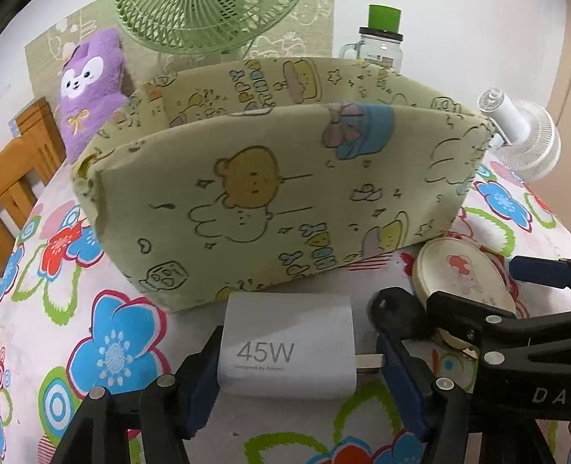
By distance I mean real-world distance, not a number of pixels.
Query: What is the Euclidean distance between the point at x=253, y=433 and the point at x=336, y=360? Roughly is fine. Answer in a sentence.
Result: The distance from the point at x=253, y=433 to the point at x=336, y=360 is 5cm.
Query: Depth reading at the point at x=254, y=423? Roughly is fine. Answer in a sentence.
Result: The point at x=254, y=423 sits 9cm from the camera.
Query: Please report the distance between the lens and the point at x=306, y=368. Roughly is fine. Answer in a sentence.
Result: The camera is separated from the point at x=306, y=368 by 9cm.
Query: please estimate depth for the point at x=166, y=293
Roughly is fine. Answer in a sentence.
Result: By my estimate, the point at x=166, y=293 is 11cm from the camera.
Query: the point at x=331, y=105 vs the point at x=260, y=214, which is further away
Answer in a sentence.
Result: Checking the point at x=331, y=105 against the point at x=260, y=214, the farther from the camera turns out to be the point at x=260, y=214.
Query: Camera distance of the point at x=336, y=360? Roughly is fine. Answer in a sentence.
Result: The point at x=336, y=360 lies at roughly 9cm from the camera.
Query: Find the depth of the point at x=253, y=433. Roughly is fine. Answer in a sentence.
Result: The point at x=253, y=433 sits 9cm from the camera.
